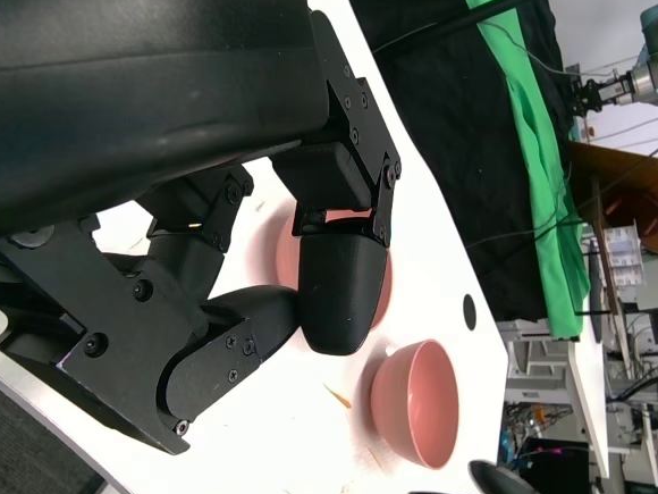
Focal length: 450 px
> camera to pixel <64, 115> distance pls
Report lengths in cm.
5.1 centimeters
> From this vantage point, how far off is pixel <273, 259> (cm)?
35.9 centimeters
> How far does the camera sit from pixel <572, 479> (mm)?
1947 millimeters
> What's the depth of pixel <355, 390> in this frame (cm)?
42.1 centimeters
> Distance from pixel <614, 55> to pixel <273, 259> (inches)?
70.5 inches
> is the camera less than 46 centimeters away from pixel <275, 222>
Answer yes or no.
yes
